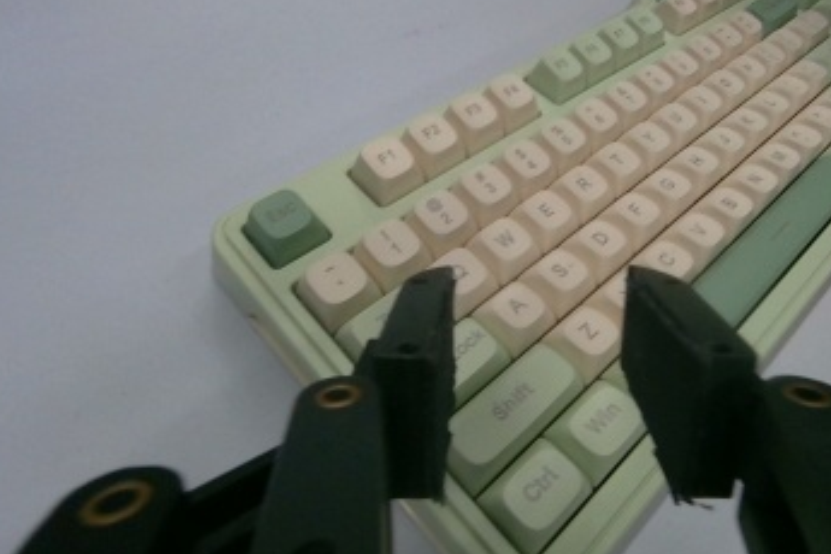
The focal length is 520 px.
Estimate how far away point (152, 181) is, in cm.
20.7
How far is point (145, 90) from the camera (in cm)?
23.8
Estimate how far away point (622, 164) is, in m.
0.18
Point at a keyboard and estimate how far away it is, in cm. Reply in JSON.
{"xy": [699, 145], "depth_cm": 19.7}
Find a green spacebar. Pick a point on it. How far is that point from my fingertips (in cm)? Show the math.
Where the fingertips would meet: pixel (529, 314), depth ~ 11.4 cm
Green spacebar: pixel (747, 268), depth ~ 16.5 cm
Ahead = object depth - fingertip depth = 16.5 - 11.4 = 5.1 cm
Right of the fingertips ~ 7.4 cm
Down from the fingertips ~ -1.1 cm
Distance = sqrt(ahead**2 + right**2 + down**2) = sqrt(5.1**2 + 7.4**2 + (-1.1)**2) = 9.1 cm
